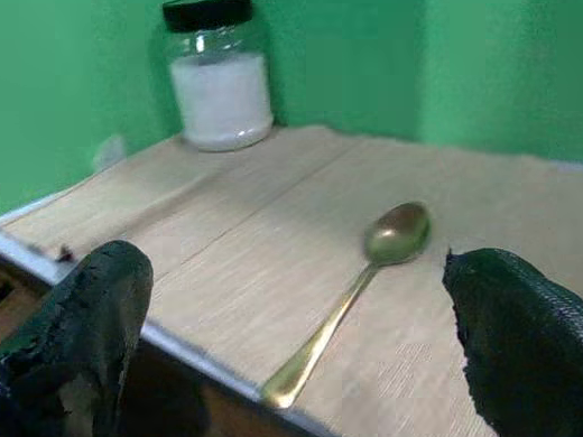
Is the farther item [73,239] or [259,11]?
[259,11]

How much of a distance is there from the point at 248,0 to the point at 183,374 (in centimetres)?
38.1

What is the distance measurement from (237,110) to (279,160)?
7.8cm

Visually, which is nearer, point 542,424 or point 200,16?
point 542,424

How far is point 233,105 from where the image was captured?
19.67 inches

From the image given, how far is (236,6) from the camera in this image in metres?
0.46

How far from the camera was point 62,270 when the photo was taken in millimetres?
326

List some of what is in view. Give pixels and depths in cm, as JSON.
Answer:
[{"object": "gold spoon", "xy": [353, 291], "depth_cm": 29.2}]

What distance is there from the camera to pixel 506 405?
0.261 feet

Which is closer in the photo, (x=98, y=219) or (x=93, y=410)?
(x=93, y=410)

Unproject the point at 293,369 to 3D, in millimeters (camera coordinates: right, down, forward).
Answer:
(1, 82, 244)

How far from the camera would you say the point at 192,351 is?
0.866 feet

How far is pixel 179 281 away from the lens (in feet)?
1.04

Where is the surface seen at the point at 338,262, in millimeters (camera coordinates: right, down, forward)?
(33, 31, 320)

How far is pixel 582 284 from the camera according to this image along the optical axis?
0.28m

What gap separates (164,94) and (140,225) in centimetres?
21.5

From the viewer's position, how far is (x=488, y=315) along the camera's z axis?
3.32 inches
